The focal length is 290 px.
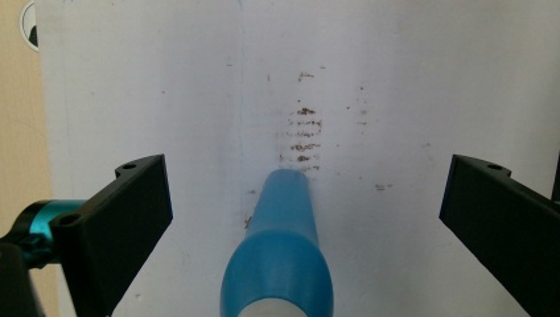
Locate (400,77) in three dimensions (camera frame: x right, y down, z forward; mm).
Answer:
(116, -76, 270)

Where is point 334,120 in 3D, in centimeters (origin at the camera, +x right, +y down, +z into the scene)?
(5.4, -3.6, 27.8)

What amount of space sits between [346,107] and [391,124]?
0.046m

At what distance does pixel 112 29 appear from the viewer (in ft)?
0.915

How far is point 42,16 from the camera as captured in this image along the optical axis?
28.0cm

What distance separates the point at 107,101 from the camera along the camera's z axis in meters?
0.287

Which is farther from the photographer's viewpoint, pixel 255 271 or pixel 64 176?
pixel 64 176

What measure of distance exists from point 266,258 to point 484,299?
287 millimetres

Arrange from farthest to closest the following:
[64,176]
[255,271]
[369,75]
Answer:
[64,176], [369,75], [255,271]

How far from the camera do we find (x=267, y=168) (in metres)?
0.286

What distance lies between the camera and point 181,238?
29.8 centimetres

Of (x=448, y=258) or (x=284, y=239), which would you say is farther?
(x=448, y=258)

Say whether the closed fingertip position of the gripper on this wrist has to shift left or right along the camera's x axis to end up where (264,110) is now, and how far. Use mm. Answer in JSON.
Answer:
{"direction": "left", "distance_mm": 24}

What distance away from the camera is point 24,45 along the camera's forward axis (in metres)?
0.300

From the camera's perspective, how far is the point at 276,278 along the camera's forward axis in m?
0.119

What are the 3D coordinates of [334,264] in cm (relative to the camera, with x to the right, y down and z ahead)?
(5.8, 11.0, 29.3)

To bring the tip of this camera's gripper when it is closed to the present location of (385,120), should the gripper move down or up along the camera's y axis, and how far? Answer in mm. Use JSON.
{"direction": "up", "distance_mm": 42}

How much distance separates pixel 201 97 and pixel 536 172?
0.333 m

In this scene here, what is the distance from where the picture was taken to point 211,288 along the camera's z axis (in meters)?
0.303

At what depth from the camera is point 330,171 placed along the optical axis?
0.283 metres

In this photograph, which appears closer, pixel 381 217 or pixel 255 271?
pixel 255 271

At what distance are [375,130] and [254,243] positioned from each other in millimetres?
192

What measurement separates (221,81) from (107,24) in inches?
4.93

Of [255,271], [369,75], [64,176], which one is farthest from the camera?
[64,176]

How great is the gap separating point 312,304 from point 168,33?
0.887 feet

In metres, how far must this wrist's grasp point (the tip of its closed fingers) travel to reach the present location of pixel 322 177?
0.175

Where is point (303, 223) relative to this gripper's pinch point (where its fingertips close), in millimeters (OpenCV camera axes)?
(2, 29, 41)
